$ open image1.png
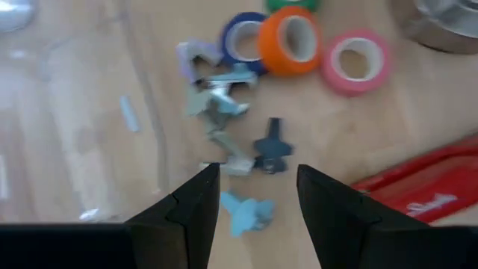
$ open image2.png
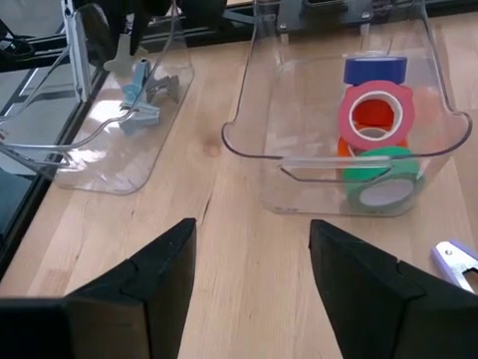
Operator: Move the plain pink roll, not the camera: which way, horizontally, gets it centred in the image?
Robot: Left.
